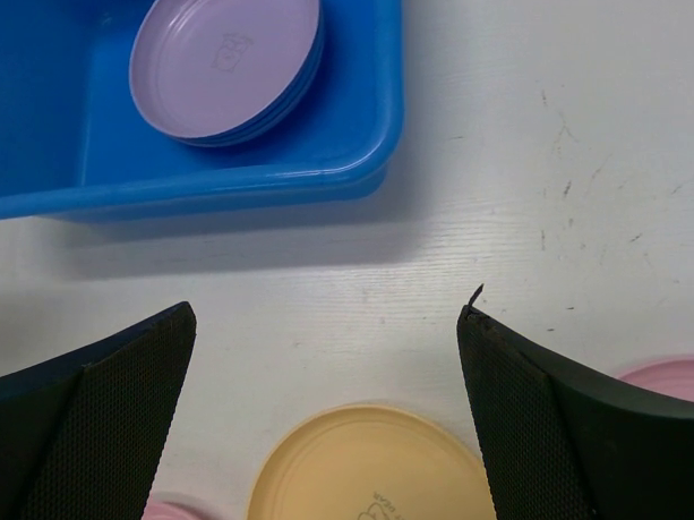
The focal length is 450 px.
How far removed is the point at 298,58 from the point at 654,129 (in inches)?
11.97

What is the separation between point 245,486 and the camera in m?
0.366

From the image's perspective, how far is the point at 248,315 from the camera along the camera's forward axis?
15.56 inches

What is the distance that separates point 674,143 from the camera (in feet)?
1.094

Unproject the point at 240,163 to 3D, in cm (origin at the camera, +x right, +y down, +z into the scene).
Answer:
(-10.1, -9.2, 42.2)

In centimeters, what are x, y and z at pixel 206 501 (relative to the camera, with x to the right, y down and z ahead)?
(-12.0, 20.6, 37.2)

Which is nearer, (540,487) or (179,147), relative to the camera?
(540,487)

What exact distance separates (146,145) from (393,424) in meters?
0.366

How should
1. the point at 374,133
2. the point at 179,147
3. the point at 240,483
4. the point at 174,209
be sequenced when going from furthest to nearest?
the point at 179,147 → the point at 174,209 → the point at 240,483 → the point at 374,133

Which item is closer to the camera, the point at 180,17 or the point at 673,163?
the point at 673,163

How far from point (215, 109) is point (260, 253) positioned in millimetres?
149

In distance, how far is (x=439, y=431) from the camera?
0.314 m

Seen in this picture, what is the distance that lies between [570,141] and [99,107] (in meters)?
0.477

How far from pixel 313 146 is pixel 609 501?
1.229ft

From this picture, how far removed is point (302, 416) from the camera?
0.366 meters

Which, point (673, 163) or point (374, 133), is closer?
point (374, 133)

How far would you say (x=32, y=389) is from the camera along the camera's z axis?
7.7cm

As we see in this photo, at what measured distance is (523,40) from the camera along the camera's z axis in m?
0.379

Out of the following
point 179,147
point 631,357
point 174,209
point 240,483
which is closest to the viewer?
point 631,357

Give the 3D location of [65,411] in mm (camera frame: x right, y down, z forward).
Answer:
(-52, 28, 80)

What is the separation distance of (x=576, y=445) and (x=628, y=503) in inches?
0.43

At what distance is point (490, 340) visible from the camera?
0.116 meters

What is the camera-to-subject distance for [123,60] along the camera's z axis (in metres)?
0.490
